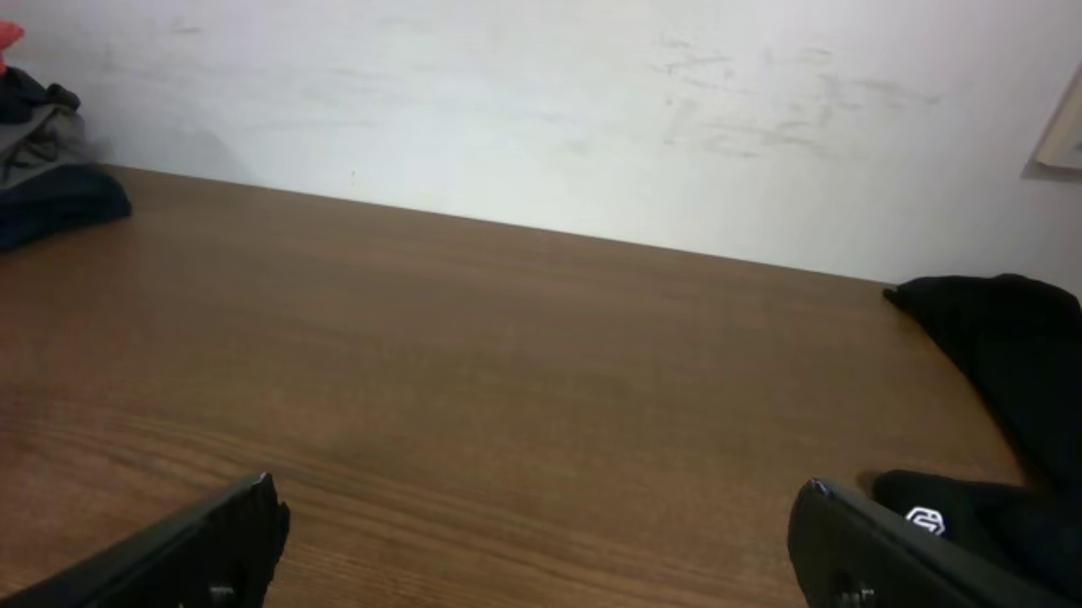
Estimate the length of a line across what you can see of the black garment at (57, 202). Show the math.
Physical size: about 5.8 cm
Edge pixels: (48, 170), (65, 229)
Size in the image = sqrt((65 - 48)^2 + (229 - 170)^2) = 61 px
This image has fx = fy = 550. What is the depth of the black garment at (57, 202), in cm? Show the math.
Distance = focal length * physical size / size in the image = 550 * 5.8 / 61 = 52.3 cm
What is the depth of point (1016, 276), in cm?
51.0
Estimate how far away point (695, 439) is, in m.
0.351
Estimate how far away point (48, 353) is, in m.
0.376
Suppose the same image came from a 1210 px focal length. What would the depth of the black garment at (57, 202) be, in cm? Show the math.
Distance = focal length * physical size / size in the image = 1210 * 5.8 / 61 = 115.0 cm
